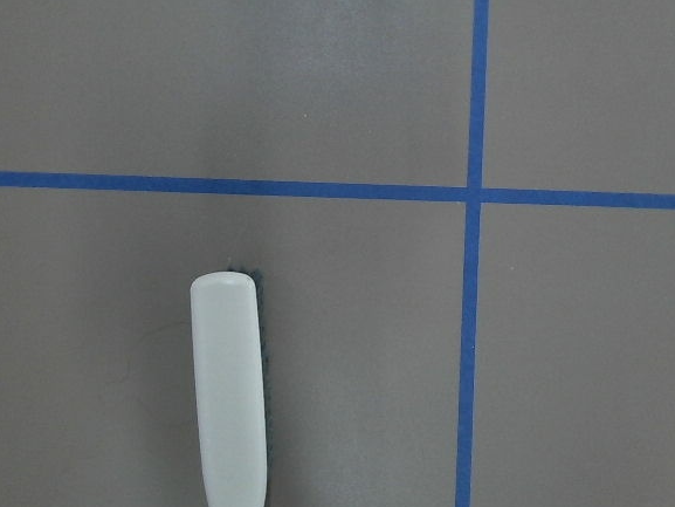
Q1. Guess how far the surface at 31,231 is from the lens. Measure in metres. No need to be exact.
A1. Roughly 0.36 m.

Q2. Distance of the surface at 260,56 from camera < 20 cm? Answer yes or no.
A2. No.

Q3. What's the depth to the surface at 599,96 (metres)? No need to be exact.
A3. Roughly 0.37 m.

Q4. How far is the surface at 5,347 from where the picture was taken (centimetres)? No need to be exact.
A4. Roughly 36 cm.

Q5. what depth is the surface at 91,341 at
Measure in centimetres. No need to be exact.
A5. Roughly 36 cm.

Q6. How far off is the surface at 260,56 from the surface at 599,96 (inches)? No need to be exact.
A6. Roughly 9 in.

